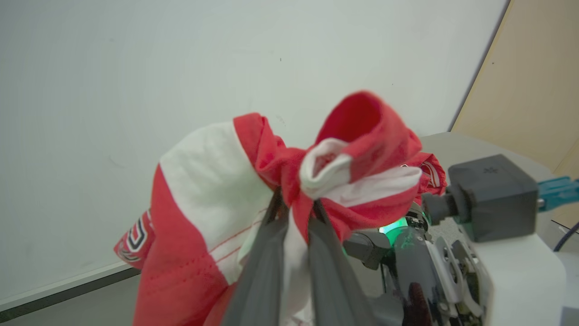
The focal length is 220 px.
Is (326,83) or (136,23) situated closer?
(136,23)

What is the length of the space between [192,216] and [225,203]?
1.6 centimetres

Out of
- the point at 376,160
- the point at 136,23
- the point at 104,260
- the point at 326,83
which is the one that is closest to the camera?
the point at 376,160

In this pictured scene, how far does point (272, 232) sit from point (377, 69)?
906 millimetres

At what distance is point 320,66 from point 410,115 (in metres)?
0.686

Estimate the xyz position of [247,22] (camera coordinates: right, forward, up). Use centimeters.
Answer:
(-9.4, 49.7, 34.6)

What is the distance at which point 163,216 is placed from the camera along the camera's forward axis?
0.099 meters

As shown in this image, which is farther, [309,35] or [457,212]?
[309,35]

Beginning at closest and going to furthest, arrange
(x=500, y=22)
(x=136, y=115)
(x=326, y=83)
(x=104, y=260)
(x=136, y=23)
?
(x=136, y=23), (x=136, y=115), (x=104, y=260), (x=326, y=83), (x=500, y=22)

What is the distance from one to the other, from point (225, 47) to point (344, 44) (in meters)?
0.385

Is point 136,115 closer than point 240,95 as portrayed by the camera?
Yes

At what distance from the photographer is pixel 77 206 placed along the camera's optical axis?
46.7 cm

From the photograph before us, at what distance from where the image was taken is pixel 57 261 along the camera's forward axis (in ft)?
1.610

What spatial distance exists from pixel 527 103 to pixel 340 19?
102.8 centimetres

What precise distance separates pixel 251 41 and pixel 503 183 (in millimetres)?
568

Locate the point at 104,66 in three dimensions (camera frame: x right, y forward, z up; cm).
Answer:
(-34.1, 39.2, 19.7)

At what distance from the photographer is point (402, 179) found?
4.42 inches

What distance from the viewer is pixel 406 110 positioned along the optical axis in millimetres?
1066

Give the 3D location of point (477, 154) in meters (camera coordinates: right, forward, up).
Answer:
(0.686, 0.774, 0.066)

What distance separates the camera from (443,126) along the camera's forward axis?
1.437 meters

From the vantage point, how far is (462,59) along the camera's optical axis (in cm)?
114.3

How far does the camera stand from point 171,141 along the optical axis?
52.3cm

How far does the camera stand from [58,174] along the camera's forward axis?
422mm
